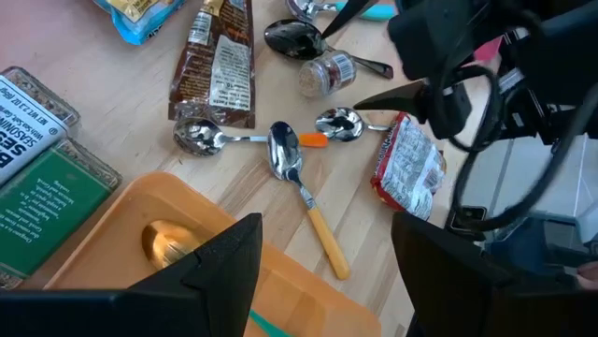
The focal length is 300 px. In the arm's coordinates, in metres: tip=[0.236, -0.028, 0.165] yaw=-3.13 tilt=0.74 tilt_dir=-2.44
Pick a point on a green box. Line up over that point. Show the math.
Green box: pixel (47, 202)
Going straight down, the gripper lands at: (191, 210)
Gap right in the picture ≈ -0.093 m
Gap up in the picture ≈ 0.007 m
Picture right, in the arm's axes = (cos(yaw), sin(yaw)) = (cos(-3.13), sin(-3.13)) = (-1.000, -0.012)
Picture up, in the arm's axes = (-sin(yaw), cos(yaw)) = (0.012, -1.000)
Move = gap right * picture right + gap up * picture up = -0.093 * (-1.000, -0.012) + 0.007 * (0.012, -1.000) = (0.093, -0.006) m
Goal = tip + move = (0.236, -0.028) + (0.093, -0.006) = (0.329, -0.034) m
Length of the move = sqrt(0.093^2 + (-0.006)^2) = 0.093 m
Lined up before the move (within 0.02 m)? 0.093 >= 0.02, so no
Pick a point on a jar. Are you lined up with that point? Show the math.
Jar: pixel (325, 72)
Going straight down, the gripper lands at: (191, 210)
Gap right in the picture ≈ 0.120 m
Gap up in the picture ≈ 0.139 m
Picture right, in the arm's axes = (cos(yaw), sin(yaw)) = (cos(-3.13), sin(-3.13)) = (-1.000, -0.012)
Picture up, in the arm's axes = (-sin(yaw), cos(yaw)) = (0.012, -1.000)
Move = gap right * picture right + gap up * picture up = 0.120 * (-1.000, -0.012) + 0.139 * (0.012, -1.000) = (-0.118, -0.140) m
Goal = tip + move = (0.236, -0.028) + (-0.118, -0.140) = (0.118, -0.168) m
Length of the move = sqrt((-0.118)^2 + (-0.140)^2) = 0.183 m
Lined up (within 0.02 m)? 0.183 >= 0.02, so no
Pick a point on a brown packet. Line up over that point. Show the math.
Brown packet: pixel (217, 69)
Going straight down, the gripper lands at: (191, 210)
Gap right in the picture ≈ 0.015 m
Gap up in the picture ≈ 0.125 m
Picture right, in the arm's axes = (cos(yaw), sin(yaw)) = (cos(-3.13), sin(-3.13)) = (-1.000, -0.012)
Picture up, in the arm's axes = (-sin(yaw), cos(yaw)) = (0.012, -1.000)
Move = gap right * picture right + gap up * picture up = 0.015 * (-1.000, -0.012) + 0.125 * (0.012, -1.000) = (-0.013, -0.125) m
Goal = tip + move = (0.236, -0.028) + (-0.013, -0.125) = (0.223, -0.153) m
Length of the move = sqrt((-0.013)^2 + (-0.125)^2) = 0.126 m
Lined up before the move (within 0.02 m)? 0.126 >= 0.02, so no
